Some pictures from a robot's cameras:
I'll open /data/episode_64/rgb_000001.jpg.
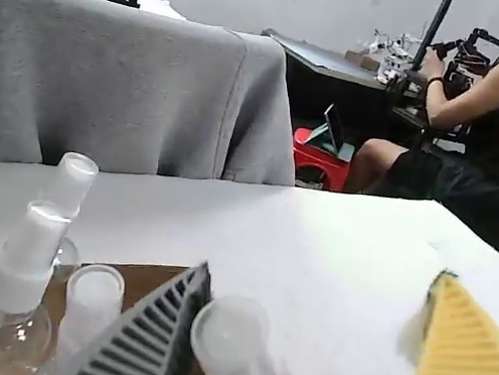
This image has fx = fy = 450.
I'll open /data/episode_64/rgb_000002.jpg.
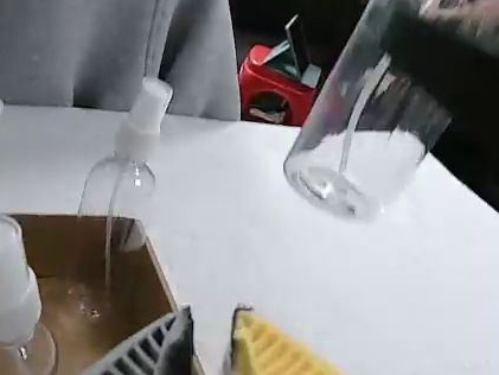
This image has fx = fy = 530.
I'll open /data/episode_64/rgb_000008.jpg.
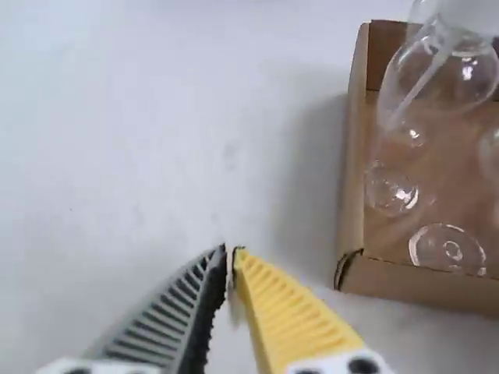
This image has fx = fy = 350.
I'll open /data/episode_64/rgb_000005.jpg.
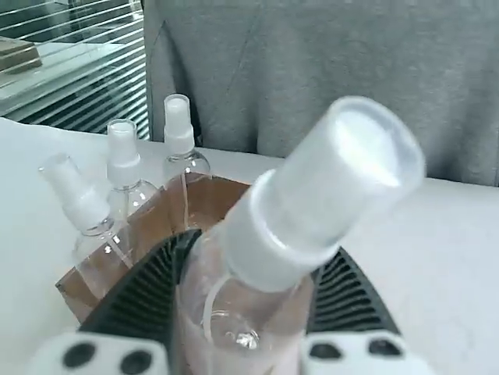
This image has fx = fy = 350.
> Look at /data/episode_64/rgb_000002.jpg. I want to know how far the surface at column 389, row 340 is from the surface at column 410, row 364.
They're about 2.3 cm apart.
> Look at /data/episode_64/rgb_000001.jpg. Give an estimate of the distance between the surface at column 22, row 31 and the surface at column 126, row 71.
The distance is about 10.3 cm.
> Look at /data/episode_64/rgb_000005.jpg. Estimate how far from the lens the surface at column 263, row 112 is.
I'd estimate 45.6 cm.
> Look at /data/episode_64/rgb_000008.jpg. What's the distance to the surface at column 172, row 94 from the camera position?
Its depth is about 26.3 cm.
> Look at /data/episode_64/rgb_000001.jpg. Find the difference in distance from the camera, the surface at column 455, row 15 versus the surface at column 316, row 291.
Around 260.5 cm deeper.
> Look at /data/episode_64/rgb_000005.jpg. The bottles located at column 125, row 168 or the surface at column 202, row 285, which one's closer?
It looks like the surface at column 202, row 285 is nearer.
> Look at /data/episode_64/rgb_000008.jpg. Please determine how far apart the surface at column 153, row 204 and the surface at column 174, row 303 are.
The distance is about 12.5 cm.
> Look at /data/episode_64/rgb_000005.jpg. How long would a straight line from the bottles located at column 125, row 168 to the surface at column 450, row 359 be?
Straight line: 26.2 cm.
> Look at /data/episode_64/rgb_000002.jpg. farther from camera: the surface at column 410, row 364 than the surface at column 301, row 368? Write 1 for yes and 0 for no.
1
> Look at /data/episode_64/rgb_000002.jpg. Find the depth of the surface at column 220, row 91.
I'd say 62.2 cm.
